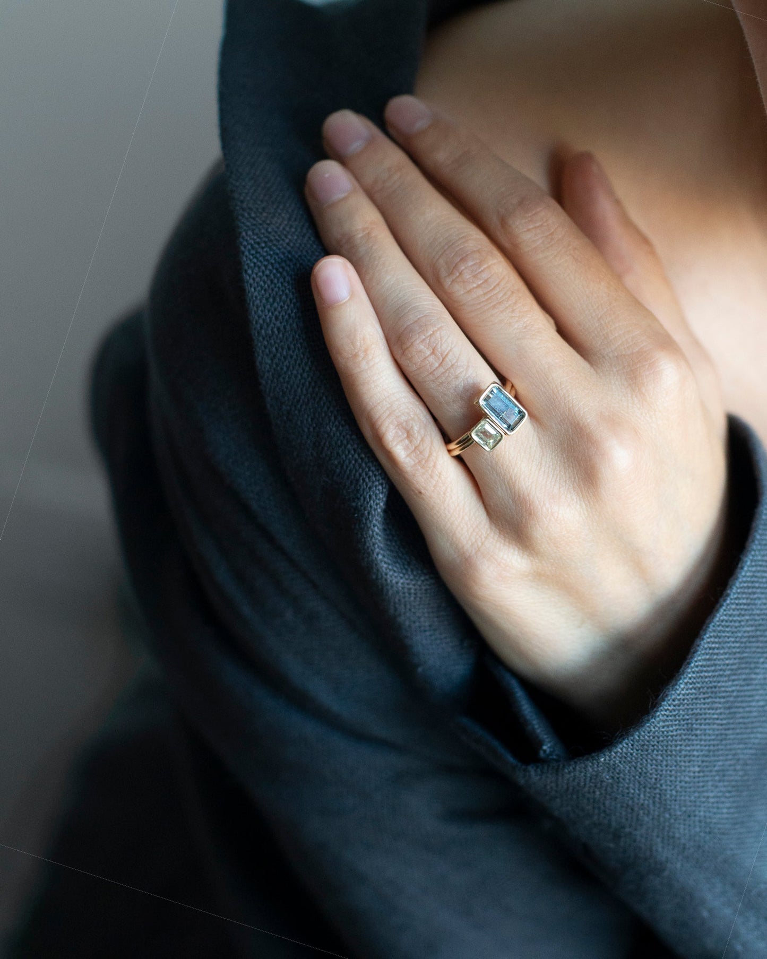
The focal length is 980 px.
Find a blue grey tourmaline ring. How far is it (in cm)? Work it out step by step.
Pixel: (492, 419)
Edge pixels: (456, 456), (516, 390)
Size in the image = √((516 - 456)² + (456 - 390)²) = 89 px
True size ≈ 2.1 cm
Depth = focal length · true size / size in the image = 980 · 2.1 / 89 = 23.1 cm
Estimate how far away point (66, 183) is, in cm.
25.3
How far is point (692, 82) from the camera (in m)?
0.27
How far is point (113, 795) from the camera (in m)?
0.31
